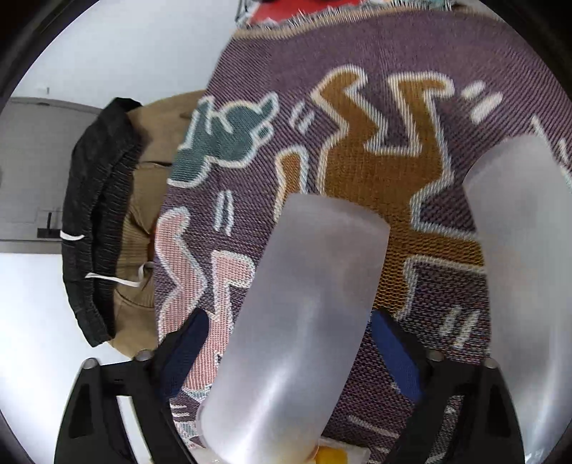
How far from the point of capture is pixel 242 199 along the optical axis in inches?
7.21

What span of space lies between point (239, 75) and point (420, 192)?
0.209 meters

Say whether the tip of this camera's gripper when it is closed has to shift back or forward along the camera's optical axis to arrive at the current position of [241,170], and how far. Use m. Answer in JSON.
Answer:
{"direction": "forward", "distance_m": 0.055}

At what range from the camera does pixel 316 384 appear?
0.294 ft

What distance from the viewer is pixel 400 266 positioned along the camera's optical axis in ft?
0.378

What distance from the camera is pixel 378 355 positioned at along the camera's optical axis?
12.0cm

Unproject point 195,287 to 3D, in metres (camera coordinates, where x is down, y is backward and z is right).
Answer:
(0.041, -0.207, -0.094)

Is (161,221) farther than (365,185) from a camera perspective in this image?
Yes

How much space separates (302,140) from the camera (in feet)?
0.498

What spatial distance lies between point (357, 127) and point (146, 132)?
29.5 cm

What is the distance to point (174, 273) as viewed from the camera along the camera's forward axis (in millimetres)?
200

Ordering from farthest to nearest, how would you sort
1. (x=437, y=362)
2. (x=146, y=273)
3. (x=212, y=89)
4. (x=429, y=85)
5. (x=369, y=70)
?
(x=146, y=273)
(x=212, y=89)
(x=369, y=70)
(x=429, y=85)
(x=437, y=362)

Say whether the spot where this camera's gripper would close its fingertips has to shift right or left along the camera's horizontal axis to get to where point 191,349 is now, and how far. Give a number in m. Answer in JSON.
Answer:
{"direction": "left", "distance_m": 0.045}

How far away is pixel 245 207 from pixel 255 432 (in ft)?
0.538

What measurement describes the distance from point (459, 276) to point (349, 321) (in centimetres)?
7.0

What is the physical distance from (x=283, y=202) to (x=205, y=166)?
0.095 metres

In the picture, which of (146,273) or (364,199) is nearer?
(364,199)

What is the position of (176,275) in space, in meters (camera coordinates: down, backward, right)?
(0.027, -0.201, -0.112)

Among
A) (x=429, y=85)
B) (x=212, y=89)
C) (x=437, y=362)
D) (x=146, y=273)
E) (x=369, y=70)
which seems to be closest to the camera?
(x=437, y=362)

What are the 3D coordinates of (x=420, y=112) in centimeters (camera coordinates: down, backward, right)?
(-8.8, -10.3, 8.6)

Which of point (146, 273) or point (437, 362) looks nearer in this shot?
point (437, 362)

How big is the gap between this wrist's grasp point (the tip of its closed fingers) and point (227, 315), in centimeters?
9.0

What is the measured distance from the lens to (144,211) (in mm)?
322

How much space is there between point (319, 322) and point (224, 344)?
0.494 feet

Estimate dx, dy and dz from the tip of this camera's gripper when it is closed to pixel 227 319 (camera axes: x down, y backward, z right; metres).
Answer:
(0.033, -0.064, -0.057)

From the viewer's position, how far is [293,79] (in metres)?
0.155

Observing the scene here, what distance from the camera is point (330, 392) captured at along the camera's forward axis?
0.301 ft
